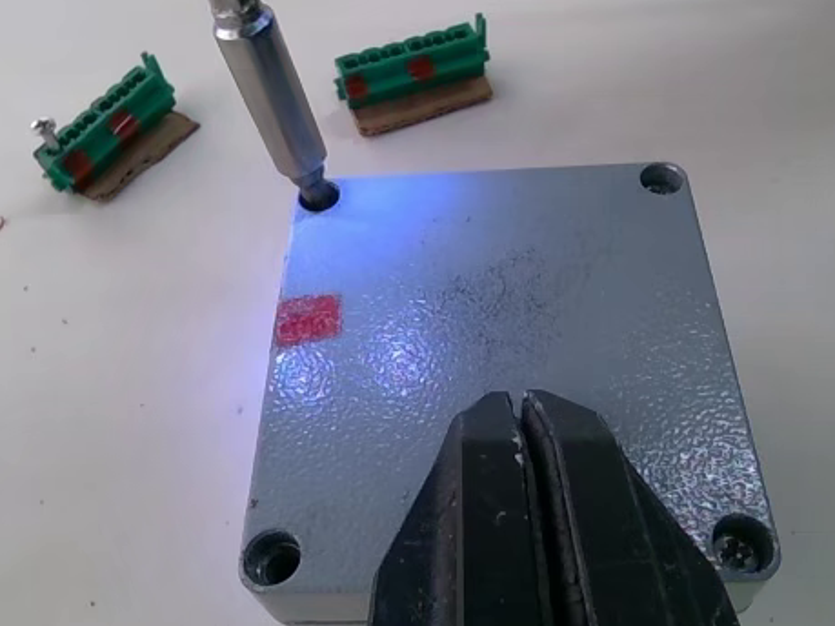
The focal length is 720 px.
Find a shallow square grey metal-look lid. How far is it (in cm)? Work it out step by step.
Location: (441, 292)
Opposite edges: (262, 409), (731, 362)
Span in pixels = √((731 − 262)² + (409 − 362)²) = 471 px
Actual span ≈ 6.9 cm
Distance from the camera = focal length × actual span / span in pixels = 720 × 6.9 / 471 = 10.5 cm
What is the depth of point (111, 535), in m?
0.142
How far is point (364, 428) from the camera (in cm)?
10.3
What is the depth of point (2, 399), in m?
0.163
